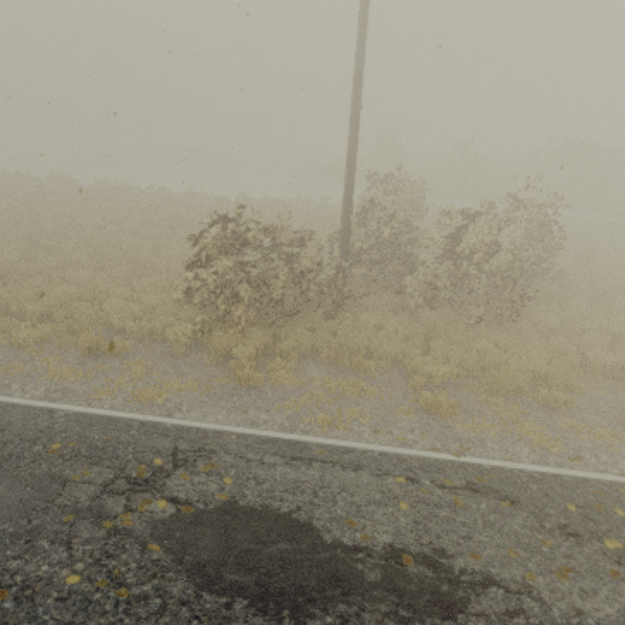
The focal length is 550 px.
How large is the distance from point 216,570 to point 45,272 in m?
11.9

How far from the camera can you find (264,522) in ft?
22.6

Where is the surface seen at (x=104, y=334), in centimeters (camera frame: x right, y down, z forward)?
(-472, 50, 1209)

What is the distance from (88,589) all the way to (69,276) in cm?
1020

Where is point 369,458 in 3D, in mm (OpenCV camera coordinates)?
(825, 2202, 8386)

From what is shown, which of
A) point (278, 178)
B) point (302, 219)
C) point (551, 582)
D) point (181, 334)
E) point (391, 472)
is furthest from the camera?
point (278, 178)

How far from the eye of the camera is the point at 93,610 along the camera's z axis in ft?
18.1

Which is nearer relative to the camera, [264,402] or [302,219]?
[264,402]

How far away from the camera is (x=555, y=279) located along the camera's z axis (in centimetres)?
1767

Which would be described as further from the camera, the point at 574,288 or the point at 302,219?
the point at 302,219

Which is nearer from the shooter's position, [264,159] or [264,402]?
[264,402]

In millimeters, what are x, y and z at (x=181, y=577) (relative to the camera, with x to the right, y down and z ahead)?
(-1460, 2922, 6001)

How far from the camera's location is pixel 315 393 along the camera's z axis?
1032 centimetres

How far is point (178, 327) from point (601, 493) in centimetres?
793

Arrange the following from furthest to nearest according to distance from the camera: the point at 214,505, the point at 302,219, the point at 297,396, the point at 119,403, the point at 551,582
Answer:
the point at 302,219 > the point at 297,396 > the point at 119,403 > the point at 214,505 > the point at 551,582

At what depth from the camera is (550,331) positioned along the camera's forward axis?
13.6m

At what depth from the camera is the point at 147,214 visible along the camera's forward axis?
21919mm

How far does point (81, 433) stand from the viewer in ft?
27.5

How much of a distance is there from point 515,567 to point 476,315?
7808 mm

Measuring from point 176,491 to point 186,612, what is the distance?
6.18 ft

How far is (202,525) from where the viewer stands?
6.74 m

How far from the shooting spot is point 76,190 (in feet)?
83.3
